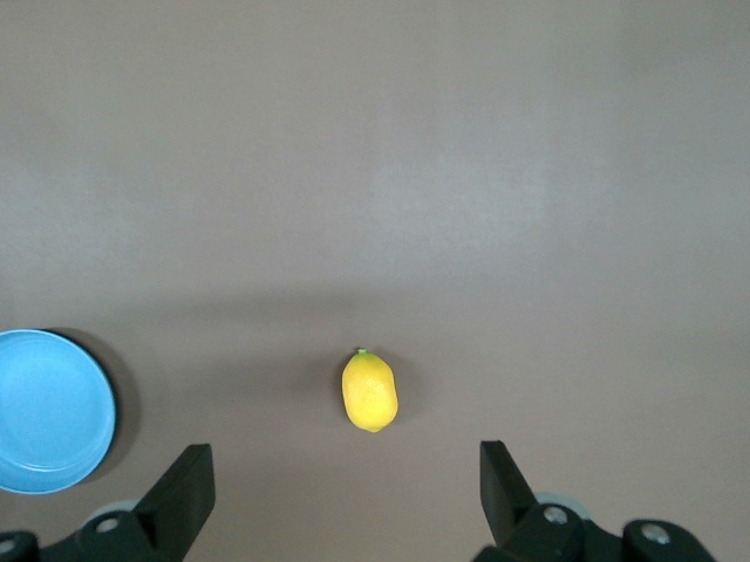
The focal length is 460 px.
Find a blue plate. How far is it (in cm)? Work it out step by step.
Position in the image: (59, 416)
Opposite edges: (58, 335), (58, 489)
Size in the image = 489 - 335 = 154 px
Actual size: about 18.4 cm
Depth = focal length * actual size / size in the image = 460 * 18.4 / 154 = 55.0 cm
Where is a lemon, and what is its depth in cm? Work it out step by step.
Position in the image: (370, 401)
Opposite edges: (362, 348), (375, 431)
Size in the image = sqrt((375 - 362)^2 + (431 - 348)^2) = 84 px
Actual size: about 9.2 cm
Depth = focal length * actual size / size in the image = 460 * 9.2 / 84 = 50.4 cm
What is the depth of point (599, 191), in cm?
52.2
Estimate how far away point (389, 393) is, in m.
0.487
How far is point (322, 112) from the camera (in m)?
0.521
